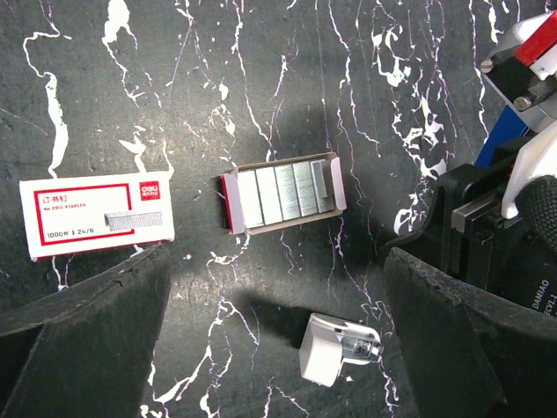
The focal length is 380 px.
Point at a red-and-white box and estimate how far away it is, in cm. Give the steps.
Pixel: (91, 213)
Opposite edges: (94, 177), (103, 247)
Size in the image = √((103 - 94)² + (247 - 177)²) = 71 px
Physical size ≈ 3.5 cm
Depth = focal length · physical size / size in the image = 380 · 3.5 / 71 = 18.7 cm
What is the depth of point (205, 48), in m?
0.225
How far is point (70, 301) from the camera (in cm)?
9.0
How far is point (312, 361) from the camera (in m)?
0.188
